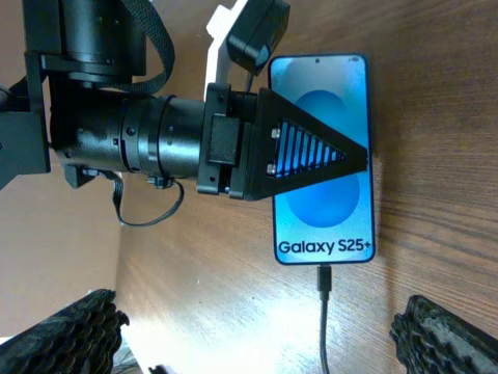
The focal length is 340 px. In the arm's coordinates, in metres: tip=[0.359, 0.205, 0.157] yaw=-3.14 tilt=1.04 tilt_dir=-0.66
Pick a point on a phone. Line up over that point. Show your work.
Phone: pixel (322, 212)
Where the gripper would land: (495, 271)
Gap right in the picture ≈ -0.080 m
Gap up in the picture ≈ 0.034 m
Picture right, in the arm's axes = (cos(yaw), sin(yaw)) = (cos(-3.14), sin(-3.14)) = (-1.000, -0.002)
Picture up, in the arm's axes = (-sin(yaw), cos(yaw)) = (0.002, -1.000)
Move = gap right × picture right + gap up × picture up = -0.080 × (-1.000, -0.002) + 0.034 × (0.002, -1.000) = (0.080, -0.034) m
New position = tip + move = (0.359, 0.205) + (0.080, -0.034) = (0.439, 0.171) m
Distance to move = √(0.080² + (-0.034)²) = 0.087 m
Lined up before moving (within 0.02 m)? 0.087 ≥ 0.02, so no
